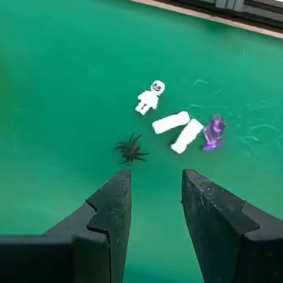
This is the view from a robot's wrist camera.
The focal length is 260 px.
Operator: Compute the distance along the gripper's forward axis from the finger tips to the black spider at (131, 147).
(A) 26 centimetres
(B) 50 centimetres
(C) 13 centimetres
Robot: (C) 13 centimetres
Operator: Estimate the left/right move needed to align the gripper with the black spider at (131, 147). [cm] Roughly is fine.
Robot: Left 2 centimetres.
